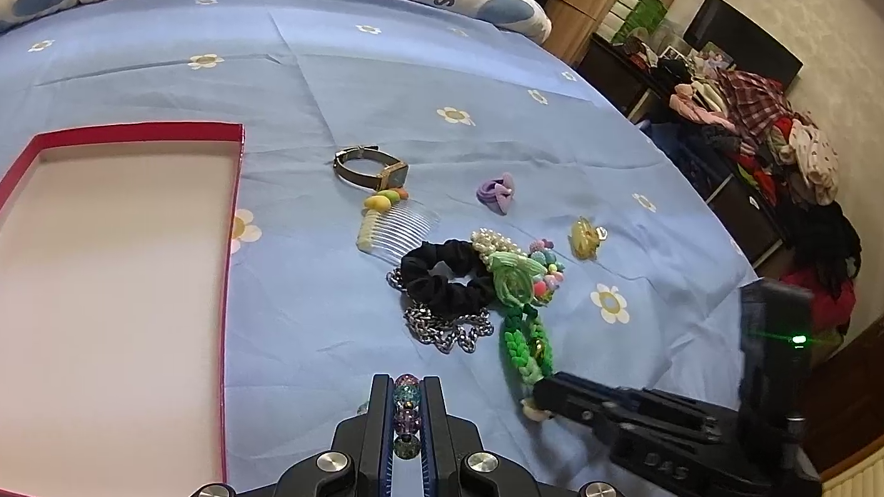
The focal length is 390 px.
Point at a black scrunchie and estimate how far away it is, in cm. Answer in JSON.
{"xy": [451, 299], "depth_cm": 24.4}
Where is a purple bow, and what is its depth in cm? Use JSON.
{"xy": [492, 192], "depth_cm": 35.6}
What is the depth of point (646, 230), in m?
0.455
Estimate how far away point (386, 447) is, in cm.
8.6
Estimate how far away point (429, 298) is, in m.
0.246
